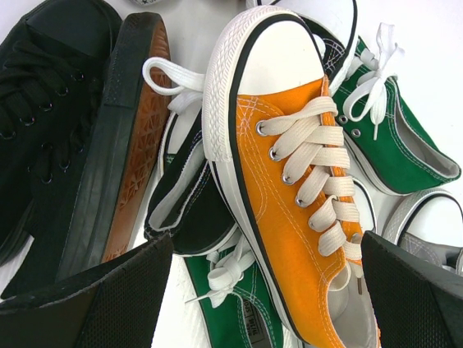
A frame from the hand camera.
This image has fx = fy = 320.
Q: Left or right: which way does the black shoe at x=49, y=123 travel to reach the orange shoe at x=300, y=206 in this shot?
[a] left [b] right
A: b
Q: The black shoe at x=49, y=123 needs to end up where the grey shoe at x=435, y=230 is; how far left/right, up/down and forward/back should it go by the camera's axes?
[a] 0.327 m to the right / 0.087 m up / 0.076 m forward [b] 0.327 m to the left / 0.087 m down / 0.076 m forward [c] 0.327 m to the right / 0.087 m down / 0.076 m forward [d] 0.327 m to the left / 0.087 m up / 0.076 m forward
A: c
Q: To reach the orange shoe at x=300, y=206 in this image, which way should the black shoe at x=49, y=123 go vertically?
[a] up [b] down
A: b
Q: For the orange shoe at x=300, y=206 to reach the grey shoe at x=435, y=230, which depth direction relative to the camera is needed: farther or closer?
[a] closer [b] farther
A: b
